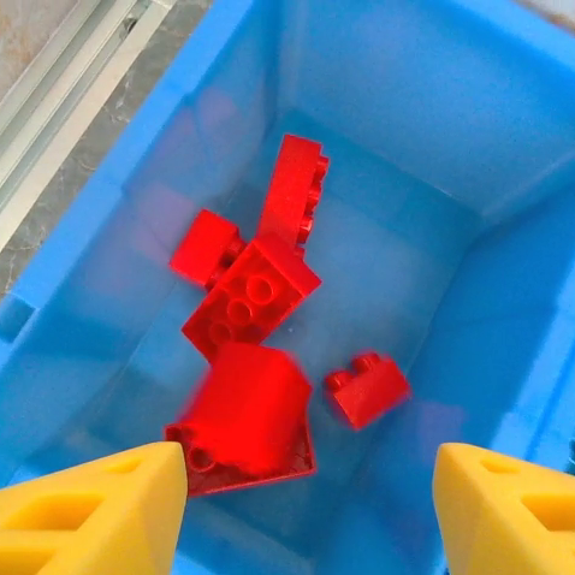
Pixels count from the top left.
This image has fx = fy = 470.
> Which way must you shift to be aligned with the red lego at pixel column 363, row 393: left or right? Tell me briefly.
Pretty sure it's right.
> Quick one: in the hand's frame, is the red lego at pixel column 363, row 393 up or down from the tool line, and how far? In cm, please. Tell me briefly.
The gripper should go 6.4 centimeters down.
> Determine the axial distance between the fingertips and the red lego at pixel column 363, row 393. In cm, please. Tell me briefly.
I'd say 10.4 centimeters.
